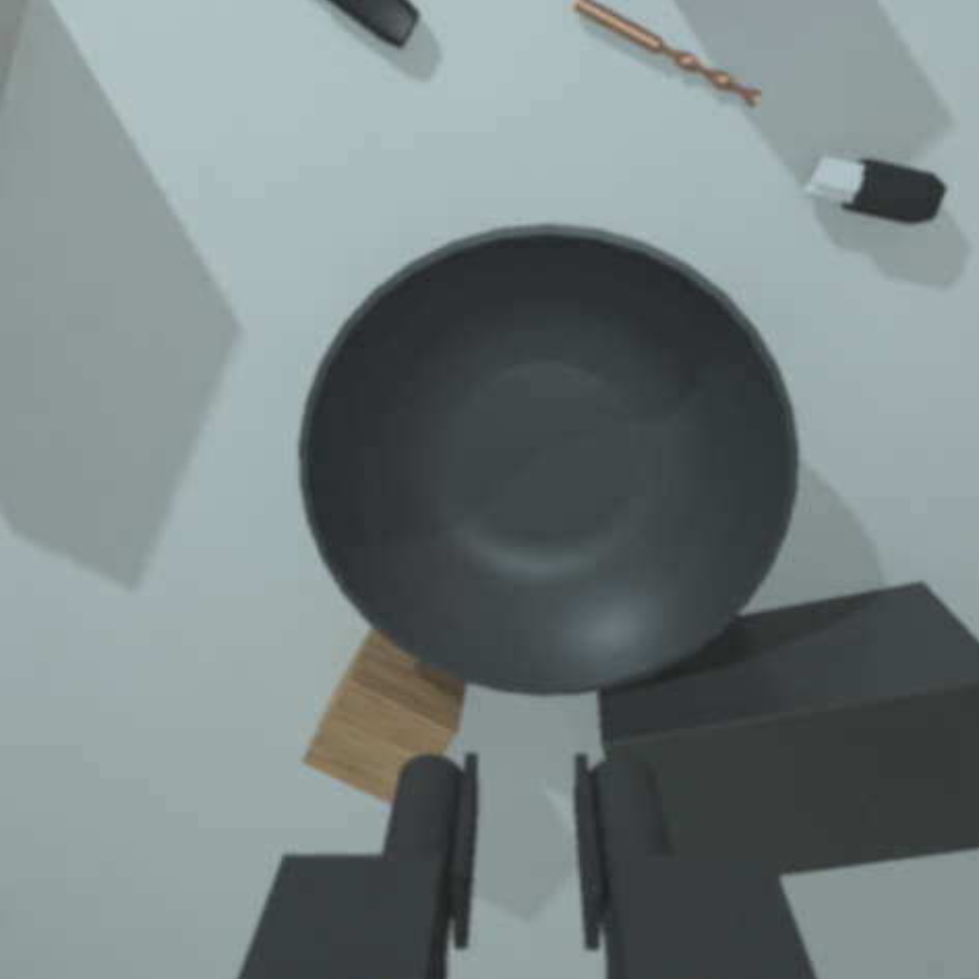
Query: How long is a straight line from the fingertips to the bowl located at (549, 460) in centimeters? Roughly is fine.
Result: 18 cm
Query: How long is a straight line from the fingertips to the box located at (828, 735) in centimeters? Roughly is fine.
Result: 17 cm
Query: How long is a straight line from the fingertips to the cube located at (383, 719) in centimeters? Roughly is fine.
Result: 18 cm
Query: How long is a straight line from the fingertips to the drill bit in centimeters? Roughly is fine.
Result: 23 cm
Query: How long is a straight line from the fingertips to the plug in centimeters? Roughly is fine.
Result: 22 cm
Query: How long is a straight line from the fingertips to the spot at (497, 365) in centimeters? Roughly is fine.
Result: 19 cm
